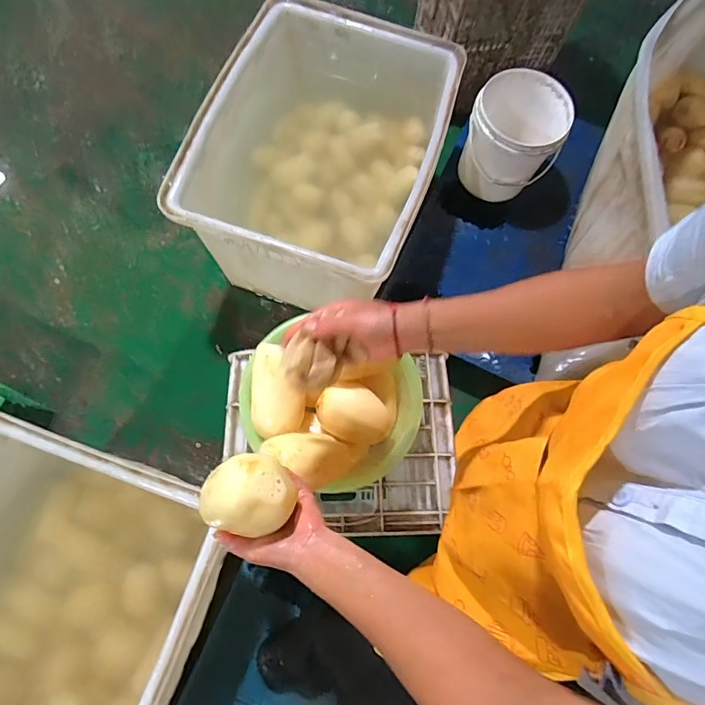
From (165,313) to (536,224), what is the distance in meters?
1.237

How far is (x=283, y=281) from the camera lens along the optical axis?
1275mm

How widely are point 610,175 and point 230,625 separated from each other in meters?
1.278

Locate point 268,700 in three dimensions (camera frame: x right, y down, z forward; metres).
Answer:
(-0.197, 0.811, 1.020)

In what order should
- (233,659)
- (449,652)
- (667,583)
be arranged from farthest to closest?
1. (233,659)
2. (449,652)
3. (667,583)

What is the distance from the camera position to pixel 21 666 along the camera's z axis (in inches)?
38.47

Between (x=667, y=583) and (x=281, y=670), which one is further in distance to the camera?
(x=281, y=670)

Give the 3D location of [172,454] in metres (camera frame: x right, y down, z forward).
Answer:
(-0.541, 0.307, 1.316)

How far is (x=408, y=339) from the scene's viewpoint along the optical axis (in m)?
0.439

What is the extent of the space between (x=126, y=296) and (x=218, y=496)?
4.133 feet

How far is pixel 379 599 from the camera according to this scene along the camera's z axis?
0.390 meters

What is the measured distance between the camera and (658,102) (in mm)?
1229

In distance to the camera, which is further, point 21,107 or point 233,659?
point 21,107

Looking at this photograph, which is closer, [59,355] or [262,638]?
[262,638]

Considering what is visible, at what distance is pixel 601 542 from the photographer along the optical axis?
0.807 feet

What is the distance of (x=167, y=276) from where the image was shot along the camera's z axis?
56.94 inches

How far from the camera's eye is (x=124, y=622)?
3.339 feet

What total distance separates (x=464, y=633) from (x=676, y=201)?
129.2 cm

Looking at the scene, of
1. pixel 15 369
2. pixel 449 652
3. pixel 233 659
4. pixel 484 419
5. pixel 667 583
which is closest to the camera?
pixel 667 583

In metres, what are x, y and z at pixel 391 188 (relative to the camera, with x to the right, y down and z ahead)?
(0.118, -0.498, 1.329)

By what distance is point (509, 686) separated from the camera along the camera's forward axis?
1.045ft

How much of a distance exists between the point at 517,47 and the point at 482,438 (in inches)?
59.76

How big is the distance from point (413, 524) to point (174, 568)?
67.6 centimetres
